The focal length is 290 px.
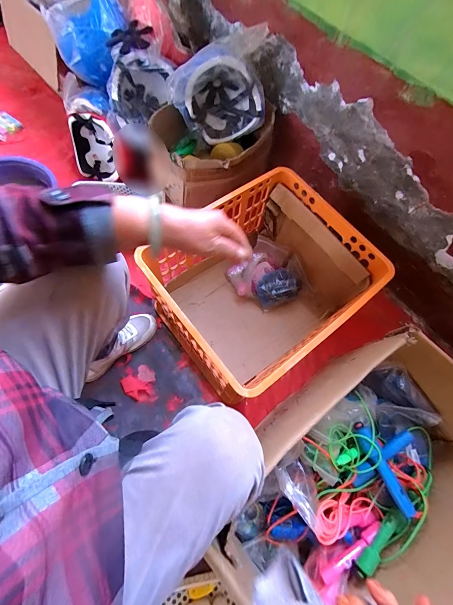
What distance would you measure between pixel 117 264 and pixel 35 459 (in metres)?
0.27

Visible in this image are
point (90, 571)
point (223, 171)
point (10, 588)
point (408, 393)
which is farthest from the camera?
point (223, 171)

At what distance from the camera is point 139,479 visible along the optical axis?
0.34 m

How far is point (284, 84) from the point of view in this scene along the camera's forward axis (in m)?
0.80

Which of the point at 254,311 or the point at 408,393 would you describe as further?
the point at 254,311

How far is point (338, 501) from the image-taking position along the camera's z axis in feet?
1.94

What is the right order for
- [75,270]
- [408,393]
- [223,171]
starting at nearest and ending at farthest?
[75,270] < [408,393] < [223,171]

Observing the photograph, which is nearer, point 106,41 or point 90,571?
point 90,571

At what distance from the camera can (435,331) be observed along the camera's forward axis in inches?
38.29

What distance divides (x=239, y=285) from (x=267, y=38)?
2.162 feet

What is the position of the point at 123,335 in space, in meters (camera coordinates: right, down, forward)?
(-0.276, 0.089, 0.774)

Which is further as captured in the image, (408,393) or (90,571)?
(408,393)

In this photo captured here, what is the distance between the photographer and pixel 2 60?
1215 mm

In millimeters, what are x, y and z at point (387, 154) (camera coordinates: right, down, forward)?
(399, -366, 712)

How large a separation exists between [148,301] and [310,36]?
800mm

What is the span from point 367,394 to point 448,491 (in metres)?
0.23

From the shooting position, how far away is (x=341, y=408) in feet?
2.02

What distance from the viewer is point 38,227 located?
0.30 metres

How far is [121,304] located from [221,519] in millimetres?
336

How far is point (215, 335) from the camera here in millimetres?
828

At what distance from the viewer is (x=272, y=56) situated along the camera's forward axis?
79.4cm

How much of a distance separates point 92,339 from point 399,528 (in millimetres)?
689

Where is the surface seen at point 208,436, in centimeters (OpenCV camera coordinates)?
(-2.0, 15.5, 33.4)
